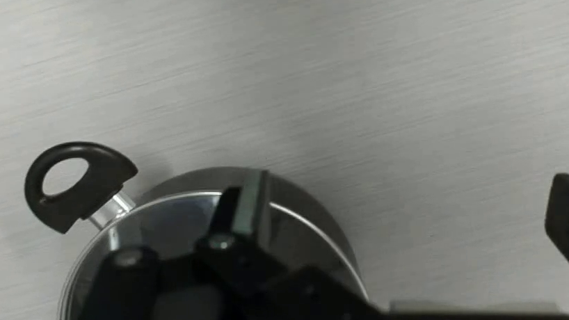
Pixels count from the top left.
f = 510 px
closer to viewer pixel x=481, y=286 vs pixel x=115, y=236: pixel x=115, y=236
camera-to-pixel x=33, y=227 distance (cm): 53.3
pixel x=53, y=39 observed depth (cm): 48.1
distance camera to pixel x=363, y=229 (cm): 51.2
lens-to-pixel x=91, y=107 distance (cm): 49.6
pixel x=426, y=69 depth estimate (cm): 46.5
